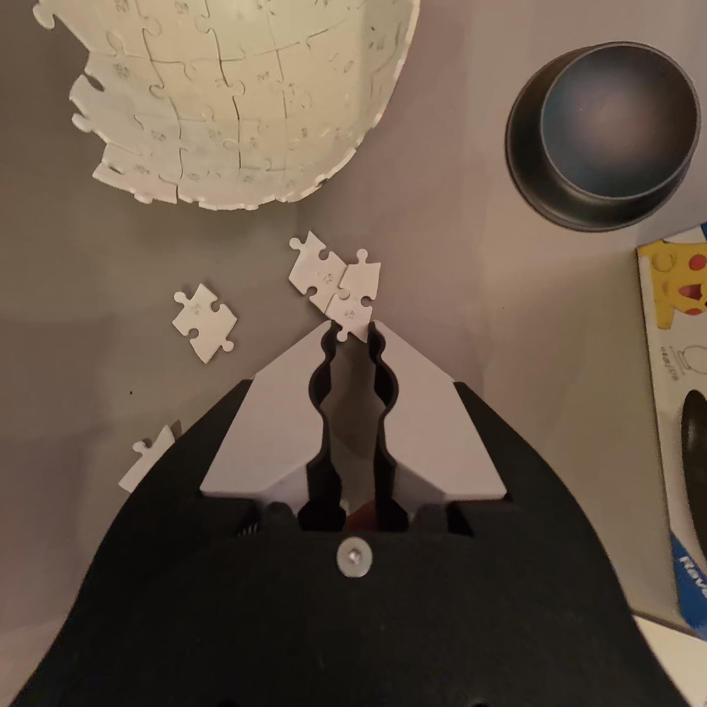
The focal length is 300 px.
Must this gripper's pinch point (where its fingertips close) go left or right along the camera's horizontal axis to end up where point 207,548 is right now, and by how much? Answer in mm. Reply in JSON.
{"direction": "left", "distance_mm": 25}

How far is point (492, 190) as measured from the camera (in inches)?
5.98

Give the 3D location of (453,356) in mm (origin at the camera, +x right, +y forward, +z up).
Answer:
(52, 154, -2)

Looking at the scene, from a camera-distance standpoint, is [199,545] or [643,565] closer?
[199,545]

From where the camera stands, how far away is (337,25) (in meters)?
0.13

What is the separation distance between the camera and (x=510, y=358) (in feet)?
0.50

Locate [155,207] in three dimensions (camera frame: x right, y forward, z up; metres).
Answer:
(-0.104, 0.156, 0.077)

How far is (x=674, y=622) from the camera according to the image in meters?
0.15

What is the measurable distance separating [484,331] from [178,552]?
148 mm

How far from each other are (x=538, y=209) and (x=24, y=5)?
0.29 meters

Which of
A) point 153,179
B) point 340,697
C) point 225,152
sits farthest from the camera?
point 225,152

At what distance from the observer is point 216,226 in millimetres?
156

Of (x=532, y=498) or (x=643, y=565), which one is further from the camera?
(x=643, y=565)

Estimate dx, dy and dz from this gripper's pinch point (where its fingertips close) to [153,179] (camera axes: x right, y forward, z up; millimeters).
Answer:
(-83, -30, 57)

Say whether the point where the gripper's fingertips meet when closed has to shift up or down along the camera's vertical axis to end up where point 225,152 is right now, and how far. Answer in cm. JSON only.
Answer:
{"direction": "up", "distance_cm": 8.3}

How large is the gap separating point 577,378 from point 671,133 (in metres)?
0.12

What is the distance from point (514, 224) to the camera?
0.15m

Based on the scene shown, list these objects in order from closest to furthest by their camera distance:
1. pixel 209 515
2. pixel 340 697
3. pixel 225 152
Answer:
pixel 340 697
pixel 209 515
pixel 225 152

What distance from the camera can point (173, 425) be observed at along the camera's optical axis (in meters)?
0.16

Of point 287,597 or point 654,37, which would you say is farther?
point 654,37

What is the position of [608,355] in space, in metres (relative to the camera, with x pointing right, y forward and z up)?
(0.130, 0.151, -0.001)

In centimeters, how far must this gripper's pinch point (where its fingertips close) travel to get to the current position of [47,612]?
22.5

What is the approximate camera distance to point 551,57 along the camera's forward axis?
5.90 inches

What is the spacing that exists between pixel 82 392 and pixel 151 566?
0.503 ft

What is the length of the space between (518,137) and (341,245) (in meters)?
0.10

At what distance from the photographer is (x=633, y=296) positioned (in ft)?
0.49

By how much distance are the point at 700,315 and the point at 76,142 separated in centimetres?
30.8
